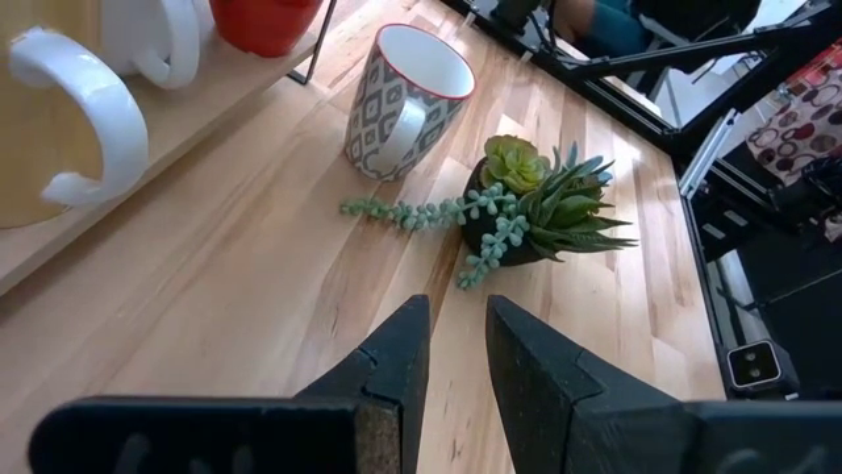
From the lens, the patterned mug is about 0.297 meters away.
The patterned mug is positioned to the gripper's left.
